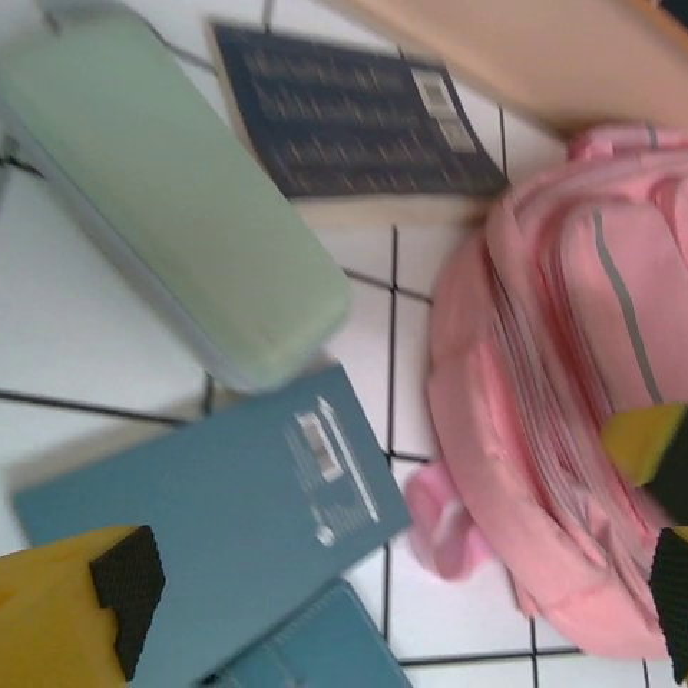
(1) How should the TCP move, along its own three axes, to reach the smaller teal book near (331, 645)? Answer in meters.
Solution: left 0.030, then down 0.146, then forward 0.088
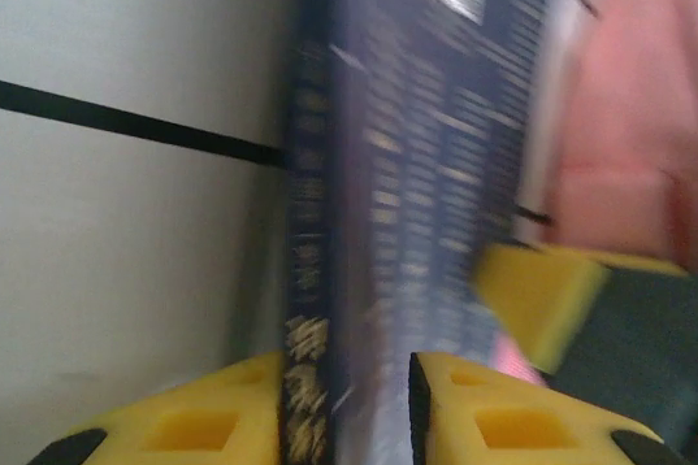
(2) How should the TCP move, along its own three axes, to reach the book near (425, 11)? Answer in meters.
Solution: right 0.017, then up 0.055, then forward 0.064
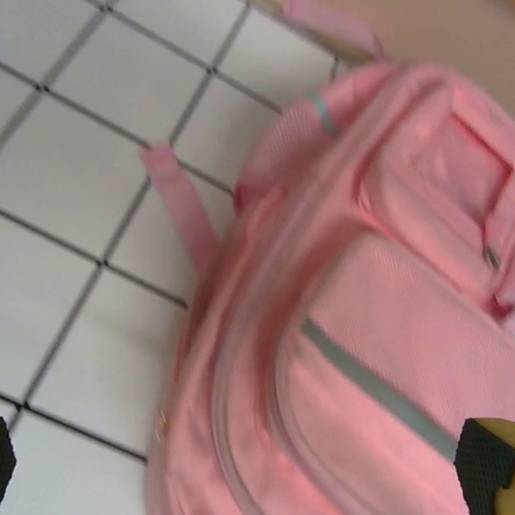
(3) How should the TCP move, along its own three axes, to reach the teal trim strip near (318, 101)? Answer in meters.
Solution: right 0.065, then up 0.034, then forward 0.295
